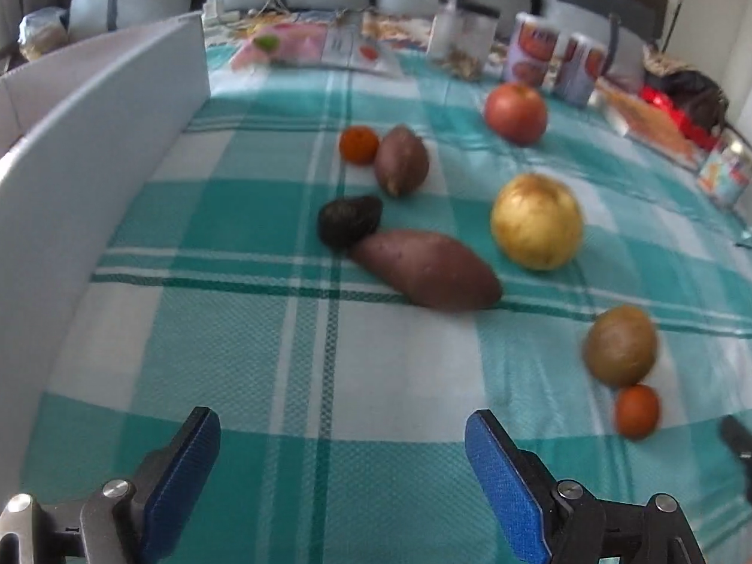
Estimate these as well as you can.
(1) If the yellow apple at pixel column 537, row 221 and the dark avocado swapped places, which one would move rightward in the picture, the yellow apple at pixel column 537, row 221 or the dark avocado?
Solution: the dark avocado
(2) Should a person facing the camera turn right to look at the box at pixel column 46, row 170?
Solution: yes
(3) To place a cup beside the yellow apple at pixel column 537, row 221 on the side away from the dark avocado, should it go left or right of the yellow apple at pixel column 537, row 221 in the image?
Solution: right
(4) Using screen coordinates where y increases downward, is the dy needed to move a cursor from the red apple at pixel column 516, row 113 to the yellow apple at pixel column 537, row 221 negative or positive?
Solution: positive
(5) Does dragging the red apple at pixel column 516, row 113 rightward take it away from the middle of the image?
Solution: yes
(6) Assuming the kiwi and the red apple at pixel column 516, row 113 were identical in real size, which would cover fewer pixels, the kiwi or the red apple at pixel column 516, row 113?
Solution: the red apple
